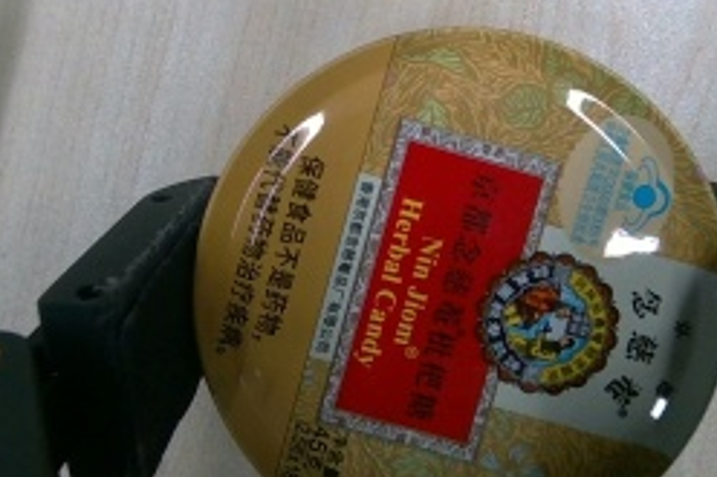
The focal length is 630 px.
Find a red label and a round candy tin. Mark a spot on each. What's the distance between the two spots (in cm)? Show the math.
Red label: pixel (464, 203), depth ≈ 6.8 cm
Round candy tin: pixel (464, 284), depth ≈ 6.9 cm
Difference in the image plane ≈ 0.9 cm
Depth difference = 6.9 - 6.8 = 0.1 cm
Distance = √(difference in the image plane² + depth difference²) = √(0.9² + 0.1²) = 0.9 cm
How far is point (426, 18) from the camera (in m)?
0.10
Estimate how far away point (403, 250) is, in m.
0.07
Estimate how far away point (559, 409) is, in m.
0.07
